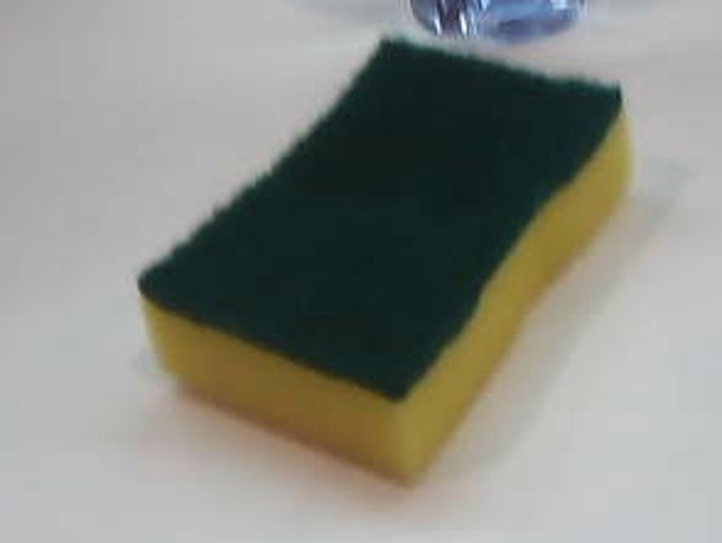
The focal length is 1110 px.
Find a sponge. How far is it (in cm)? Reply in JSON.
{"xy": [345, 308], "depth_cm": 22.7}
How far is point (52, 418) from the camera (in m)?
0.256
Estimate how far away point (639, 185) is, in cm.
28.4
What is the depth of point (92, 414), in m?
0.255
